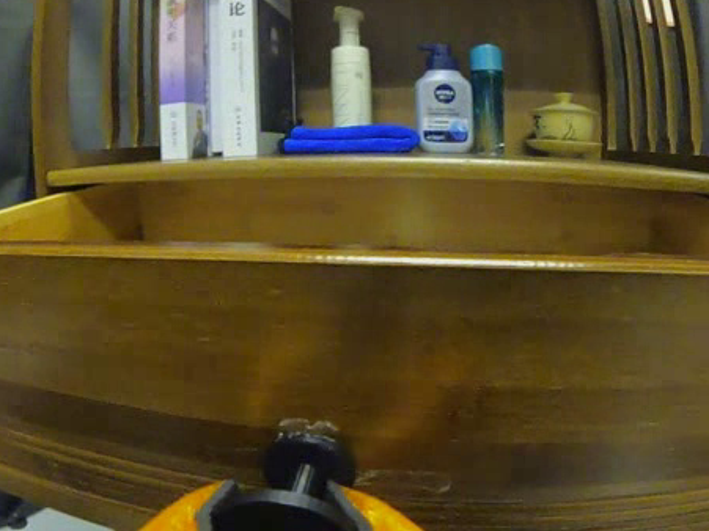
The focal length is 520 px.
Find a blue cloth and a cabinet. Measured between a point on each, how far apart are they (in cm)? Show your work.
Blue cloth: pixel (351, 139), depth ≈ 48.7 cm
Cabinet: pixel (58, 18), depth ≈ 35.3 cm
Gap across the image ≈ 27.8 cm
Depth gap = 48.7 − 35.3 = 13.4 cm
Straight-line distance = √(gap across the image² + depth gap²) = √(27.8² + 13.4²) = 30.9 cm
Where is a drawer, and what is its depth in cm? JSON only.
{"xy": [381, 363], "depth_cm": 13.7}
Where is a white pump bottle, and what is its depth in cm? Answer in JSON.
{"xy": [351, 68], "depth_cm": 51.6}
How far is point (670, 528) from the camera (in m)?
0.136
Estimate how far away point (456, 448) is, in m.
0.142
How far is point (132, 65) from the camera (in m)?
0.483
